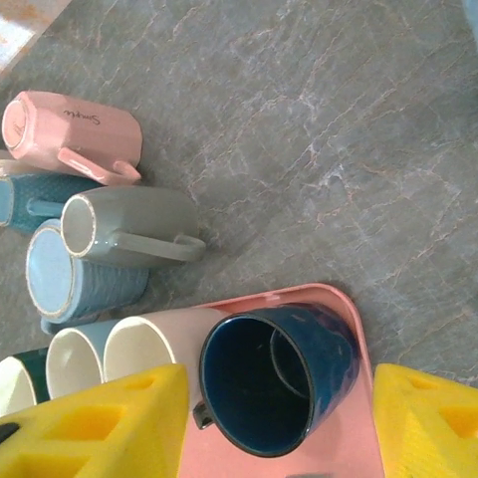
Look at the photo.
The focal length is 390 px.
### To slide the pink mug near 53,131 until it touches the blue mug near 279,365, which way, left or right, must the pink mug near 53,131 be pushed as seen in the image?
right

### If the green mug near 20,373 were shoved to the left across the picture, would it head toward the middle or the edge?
the edge

### In pixel coordinates, is x of the green mug near 20,373 minus x of the blue mug near 279,365 negative or positive?
negative

### Turning the image 90 degrees counterclockwise, in which half would the pink mug near 53,131 land, top or bottom?
bottom

